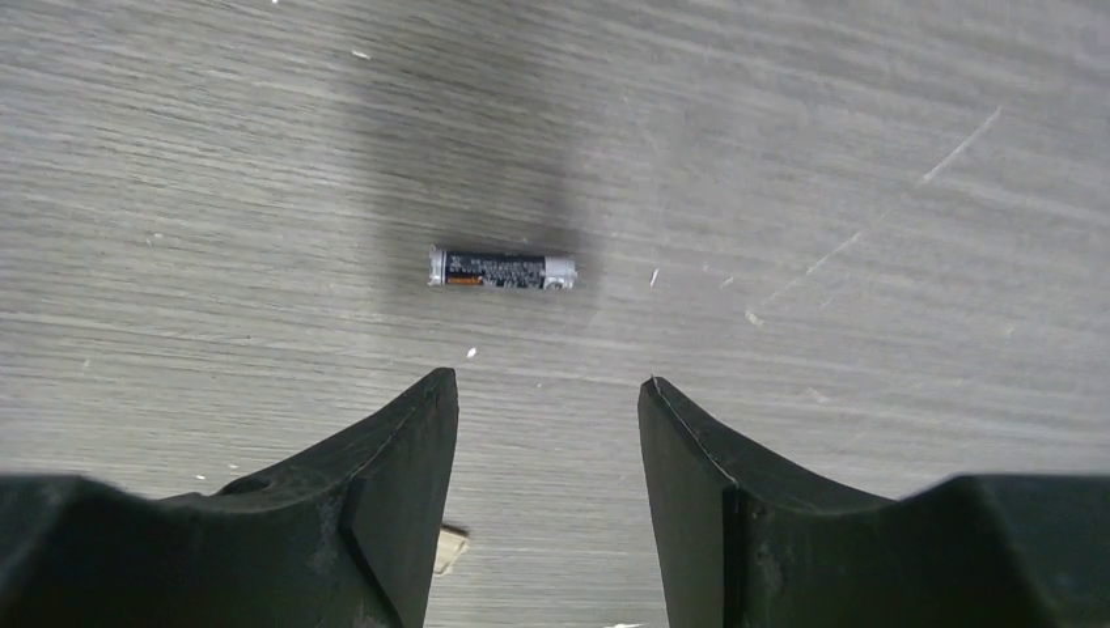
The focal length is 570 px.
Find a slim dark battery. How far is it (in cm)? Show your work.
Position in the image: (460, 268)
Opposite edges: (431, 266), (575, 272)
Apparent size = √((575 - 431)² + (272 - 266)²) = 144 px
Physical size ≈ 4.2 cm
Distance from the camera = focal length · physical size / apparent size = 570 · 4.2 / 144 = 16.6 cm
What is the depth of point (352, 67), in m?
0.141
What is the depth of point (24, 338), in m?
0.161
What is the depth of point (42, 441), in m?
0.177
